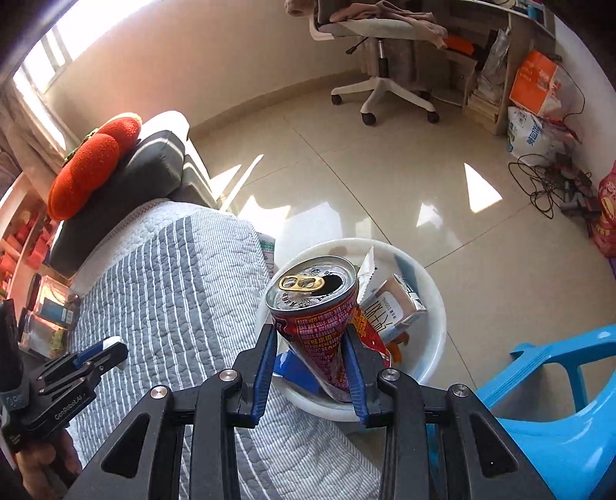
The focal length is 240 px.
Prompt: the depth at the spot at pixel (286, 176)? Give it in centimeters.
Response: 81.6 cm or so.

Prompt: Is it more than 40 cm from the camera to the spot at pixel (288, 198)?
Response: Yes

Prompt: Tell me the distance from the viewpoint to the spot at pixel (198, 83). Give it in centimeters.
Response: It's roughly 96.0 cm from the lens.

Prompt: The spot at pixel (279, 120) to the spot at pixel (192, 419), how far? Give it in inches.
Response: It comes to 51.9 in.

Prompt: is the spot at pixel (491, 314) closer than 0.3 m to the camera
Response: No

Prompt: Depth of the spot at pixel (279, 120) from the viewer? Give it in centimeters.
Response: Approximately 107.0 cm.

